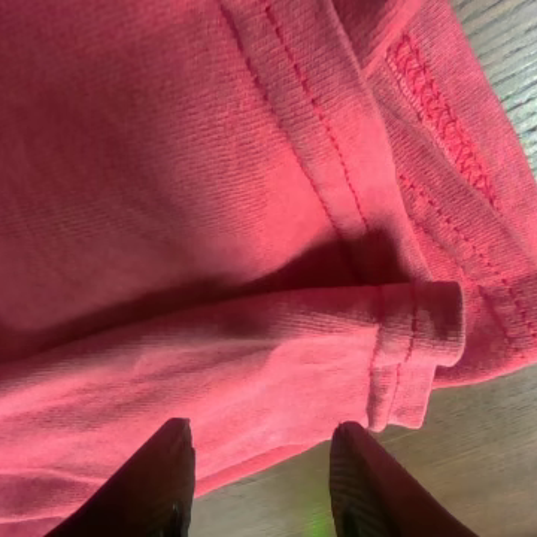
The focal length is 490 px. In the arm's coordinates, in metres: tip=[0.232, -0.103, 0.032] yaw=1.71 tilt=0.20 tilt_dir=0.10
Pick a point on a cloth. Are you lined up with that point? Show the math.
Cloth: at (161, 209)
Where the gripper would land: (261, 351)
Offset right in the image ≈ -0.020 m
Offset up in the image ≈ 0.034 m
Image right, in the arm's axes = (cos(yaw), sin(yaw)) = (cos(1.71), sin(1.71)) = (-0.139, 0.990)
Image up, in the arm's axes = (-sin(yaw), cos(yaw)) = (-0.990, -0.139)
Move = offset right × image right + offset up × image up = -0.020 × (-0.139, 0.990) + 0.034 × (-0.990, -0.139) = (-0.031, -0.025) m
New position = tip + move = (0.232, -0.103) + (-0.031, -0.025) = (0.201, -0.128) m
Distance to move = √((-0.031)² + (-0.025)²) = 0.040 m
Lined up (within 0.02 m)? 0.040 ≥ 0.02, so no
